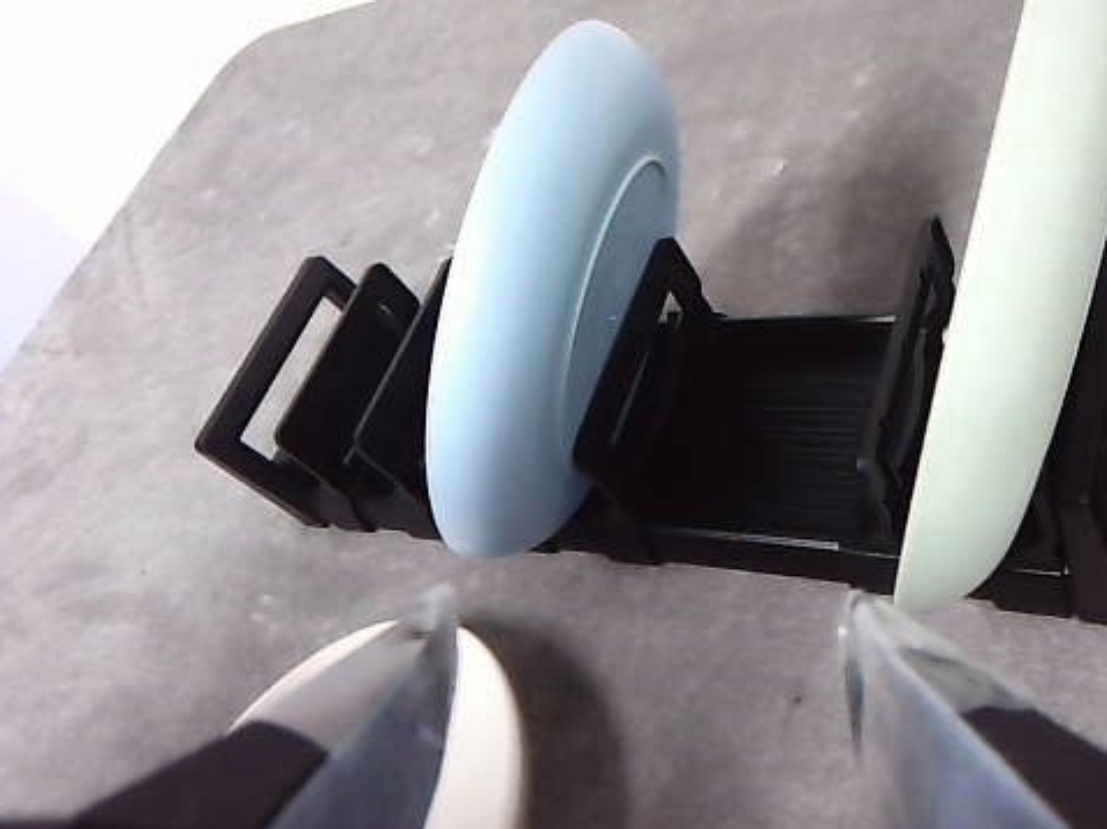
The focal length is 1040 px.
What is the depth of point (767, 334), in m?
0.450
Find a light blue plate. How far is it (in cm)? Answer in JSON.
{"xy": [556, 290], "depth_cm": 31.2}
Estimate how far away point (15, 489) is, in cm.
72.5
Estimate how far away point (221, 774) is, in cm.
8.5
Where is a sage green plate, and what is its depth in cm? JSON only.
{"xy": [1017, 265], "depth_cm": 21.4}
